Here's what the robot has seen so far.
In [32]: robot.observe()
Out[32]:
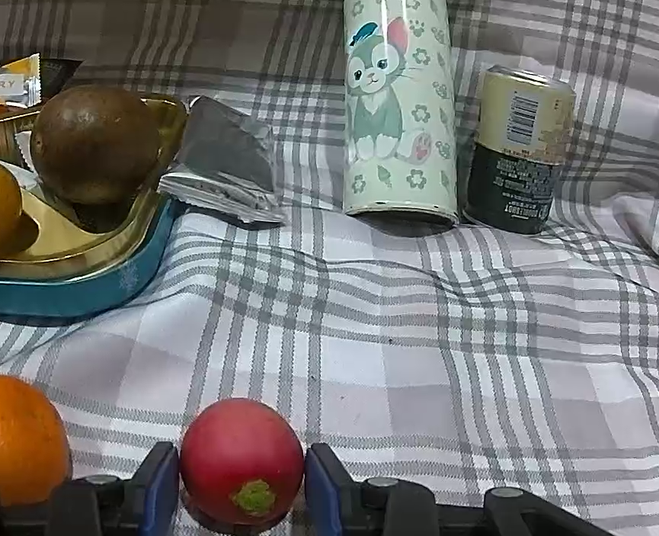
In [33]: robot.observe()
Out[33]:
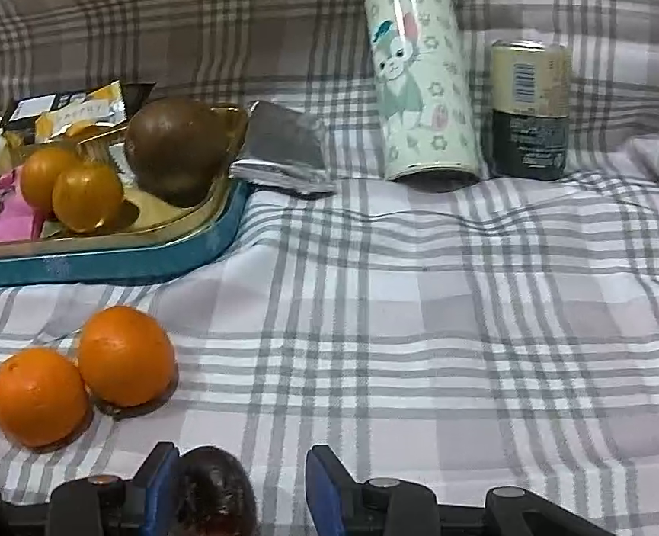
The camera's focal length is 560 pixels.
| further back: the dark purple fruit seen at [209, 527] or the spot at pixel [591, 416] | the spot at pixel [591, 416] |
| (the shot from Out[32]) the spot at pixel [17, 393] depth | 148 mm |
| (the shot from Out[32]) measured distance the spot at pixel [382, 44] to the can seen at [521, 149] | 98 mm |
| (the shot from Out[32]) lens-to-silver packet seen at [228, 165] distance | 298 mm |
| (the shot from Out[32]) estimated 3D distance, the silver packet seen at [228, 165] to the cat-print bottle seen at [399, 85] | 103 mm |
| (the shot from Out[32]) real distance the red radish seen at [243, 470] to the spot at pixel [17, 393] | 75 mm |
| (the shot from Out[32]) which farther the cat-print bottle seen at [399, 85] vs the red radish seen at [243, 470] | the cat-print bottle |
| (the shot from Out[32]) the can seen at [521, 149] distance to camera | 314 mm |
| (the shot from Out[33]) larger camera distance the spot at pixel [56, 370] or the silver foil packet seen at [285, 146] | the silver foil packet seen at [285, 146] |
